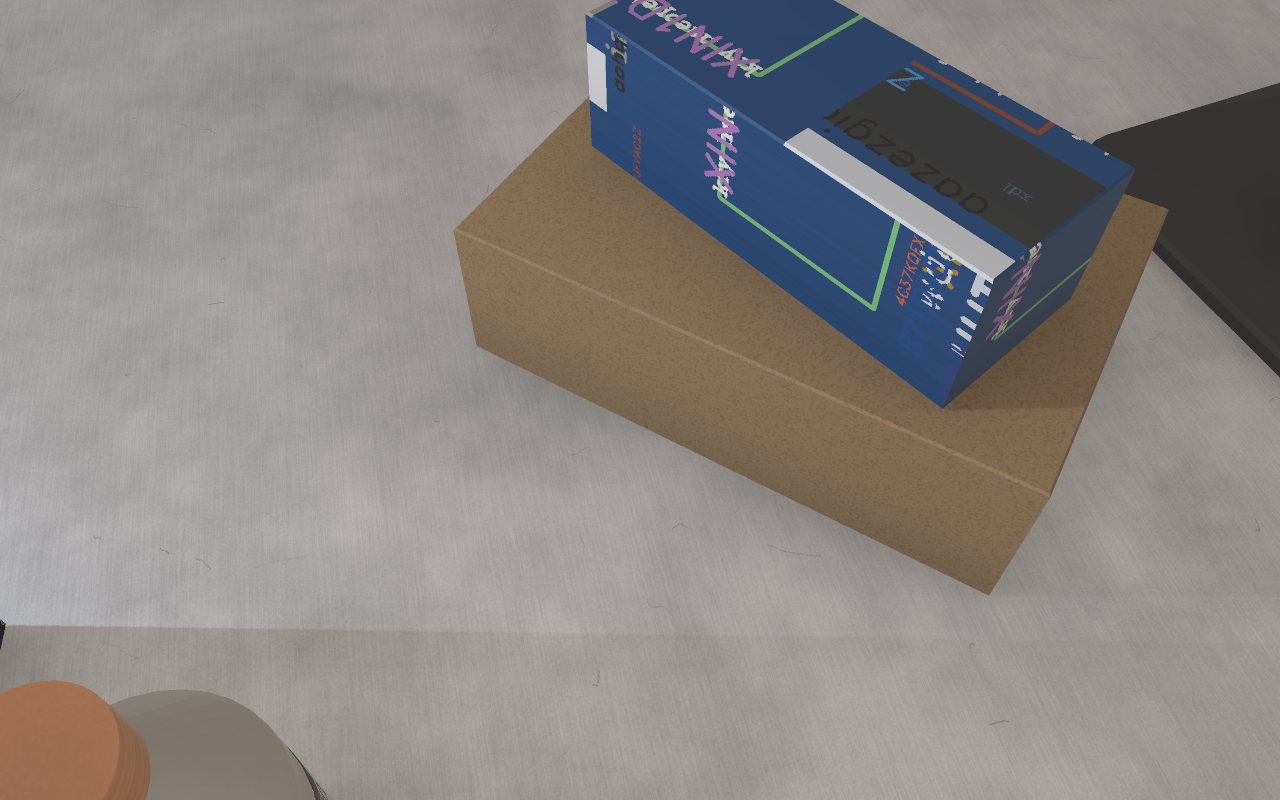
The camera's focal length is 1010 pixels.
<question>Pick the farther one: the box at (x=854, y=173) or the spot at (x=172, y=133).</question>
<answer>the spot at (x=172, y=133)</answer>
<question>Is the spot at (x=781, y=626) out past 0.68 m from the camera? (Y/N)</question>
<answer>N</answer>
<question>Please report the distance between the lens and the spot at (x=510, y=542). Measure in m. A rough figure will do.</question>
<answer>about 0.36 m</answer>
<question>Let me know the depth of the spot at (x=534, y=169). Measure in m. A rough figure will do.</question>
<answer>about 0.38 m</answer>
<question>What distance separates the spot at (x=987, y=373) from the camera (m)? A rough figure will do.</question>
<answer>about 0.32 m</answer>
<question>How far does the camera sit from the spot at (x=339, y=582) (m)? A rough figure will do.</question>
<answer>about 0.35 m</answer>
